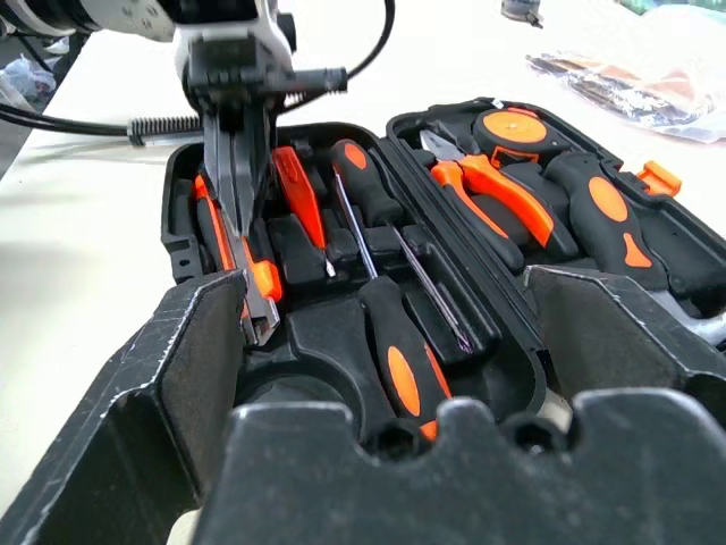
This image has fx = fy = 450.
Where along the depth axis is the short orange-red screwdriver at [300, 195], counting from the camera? 27.7 centimeters.
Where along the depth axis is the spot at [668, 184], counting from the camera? 28.8 centimeters.
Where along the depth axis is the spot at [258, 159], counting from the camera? 23.8 centimeters.
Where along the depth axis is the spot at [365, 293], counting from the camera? 22.7 centimeters.
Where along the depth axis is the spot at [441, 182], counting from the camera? 29.0 centimeters.
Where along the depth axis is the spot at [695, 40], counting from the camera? 48.0 centimeters.
